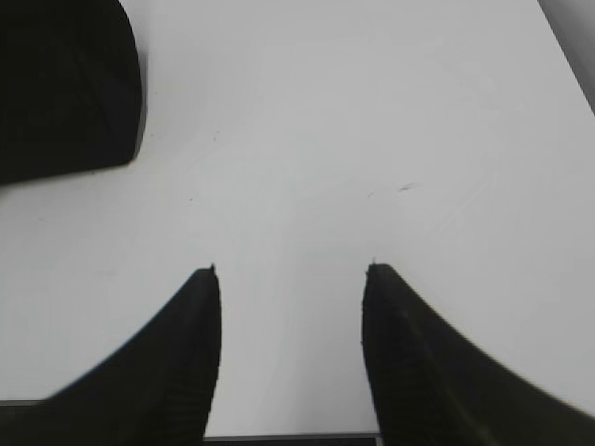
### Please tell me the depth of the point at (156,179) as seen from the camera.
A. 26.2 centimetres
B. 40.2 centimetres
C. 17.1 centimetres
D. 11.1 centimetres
B.

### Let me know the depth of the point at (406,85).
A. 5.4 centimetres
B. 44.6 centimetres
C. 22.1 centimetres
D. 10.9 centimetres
B.

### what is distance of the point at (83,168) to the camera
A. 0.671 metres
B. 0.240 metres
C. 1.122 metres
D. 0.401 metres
D.

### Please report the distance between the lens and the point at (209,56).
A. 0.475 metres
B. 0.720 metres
A.

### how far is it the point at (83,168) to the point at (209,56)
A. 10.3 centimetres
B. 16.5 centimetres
B.

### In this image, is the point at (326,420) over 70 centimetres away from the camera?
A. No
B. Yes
A.

